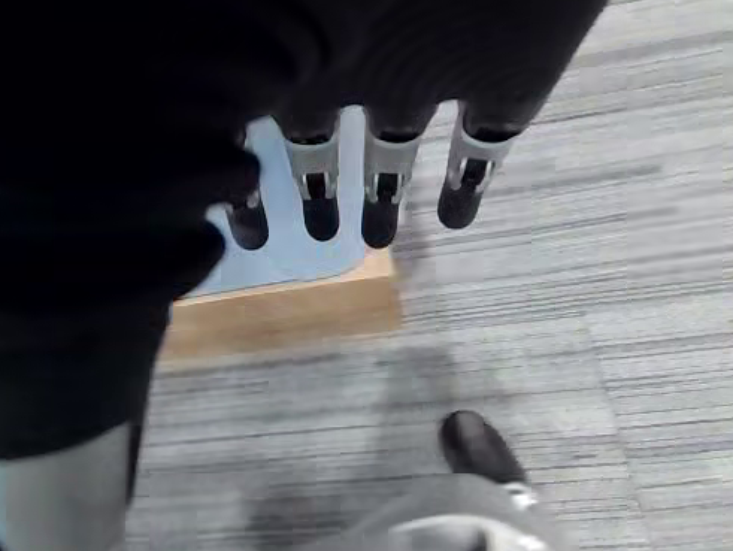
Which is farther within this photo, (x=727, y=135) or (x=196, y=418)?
(x=727, y=135)

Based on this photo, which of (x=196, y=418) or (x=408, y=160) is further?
(x=196, y=418)

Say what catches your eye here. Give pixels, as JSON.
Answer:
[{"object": "wooden board", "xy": [288, 321]}]

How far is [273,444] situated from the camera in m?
0.576

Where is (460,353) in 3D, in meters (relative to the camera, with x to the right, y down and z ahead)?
(0.116, 0.097, 0.608)

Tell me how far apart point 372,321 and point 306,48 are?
533 millimetres

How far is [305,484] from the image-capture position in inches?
22.08

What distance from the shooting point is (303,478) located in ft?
1.847

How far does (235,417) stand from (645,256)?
55.9 cm

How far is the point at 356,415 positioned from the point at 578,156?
46.7 centimetres

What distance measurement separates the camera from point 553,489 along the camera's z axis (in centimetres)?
55.7

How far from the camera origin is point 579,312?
2.038 ft

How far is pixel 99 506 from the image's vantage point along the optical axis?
6.5cm

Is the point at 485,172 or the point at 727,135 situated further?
the point at 727,135

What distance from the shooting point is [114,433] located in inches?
2.48

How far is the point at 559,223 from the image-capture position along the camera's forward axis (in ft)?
2.167

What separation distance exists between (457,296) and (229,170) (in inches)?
23.04

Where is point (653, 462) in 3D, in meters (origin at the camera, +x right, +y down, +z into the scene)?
(0.317, 0.208, 0.564)
